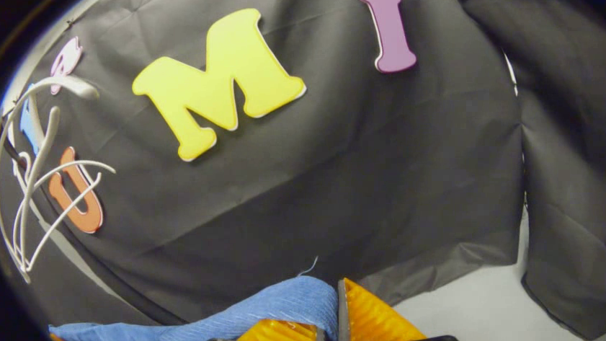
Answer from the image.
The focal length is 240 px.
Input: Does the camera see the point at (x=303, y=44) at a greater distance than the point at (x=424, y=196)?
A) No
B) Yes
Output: A) No
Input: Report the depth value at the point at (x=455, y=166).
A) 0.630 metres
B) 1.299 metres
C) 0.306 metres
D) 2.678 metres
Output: A) 0.630 metres
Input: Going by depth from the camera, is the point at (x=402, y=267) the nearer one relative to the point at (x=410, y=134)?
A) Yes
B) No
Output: B) No
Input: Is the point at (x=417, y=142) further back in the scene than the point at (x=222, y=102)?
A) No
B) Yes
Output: B) Yes
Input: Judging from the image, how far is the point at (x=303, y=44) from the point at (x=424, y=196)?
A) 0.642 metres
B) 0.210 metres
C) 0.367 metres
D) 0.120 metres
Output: A) 0.642 metres
